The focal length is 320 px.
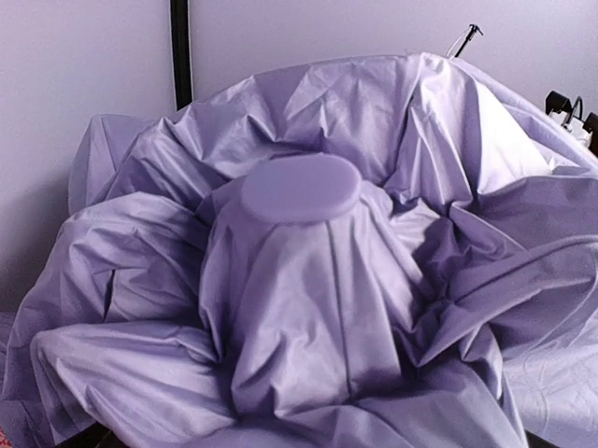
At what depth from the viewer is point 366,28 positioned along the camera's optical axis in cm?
53.0

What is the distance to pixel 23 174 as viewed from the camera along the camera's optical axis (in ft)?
1.23

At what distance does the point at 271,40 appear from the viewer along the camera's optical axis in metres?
0.60

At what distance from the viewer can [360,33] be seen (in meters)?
0.54

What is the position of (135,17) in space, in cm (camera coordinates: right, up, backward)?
(-31.0, 41.6, -49.5)

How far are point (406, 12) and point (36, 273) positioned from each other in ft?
2.70

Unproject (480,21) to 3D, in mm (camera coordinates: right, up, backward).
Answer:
(356, 383, -444)

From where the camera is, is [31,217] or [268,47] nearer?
[31,217]

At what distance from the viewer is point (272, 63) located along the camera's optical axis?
0.63 meters

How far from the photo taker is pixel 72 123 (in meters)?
0.45

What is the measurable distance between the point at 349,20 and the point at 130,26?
433 millimetres

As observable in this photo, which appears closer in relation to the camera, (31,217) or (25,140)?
(25,140)

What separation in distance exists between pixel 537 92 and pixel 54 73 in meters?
0.88

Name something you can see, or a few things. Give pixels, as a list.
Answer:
- cap (301, 187)

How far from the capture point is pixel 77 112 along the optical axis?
1.471 ft

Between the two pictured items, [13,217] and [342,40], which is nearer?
[13,217]

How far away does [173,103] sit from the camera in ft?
2.36

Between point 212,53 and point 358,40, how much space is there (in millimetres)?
334
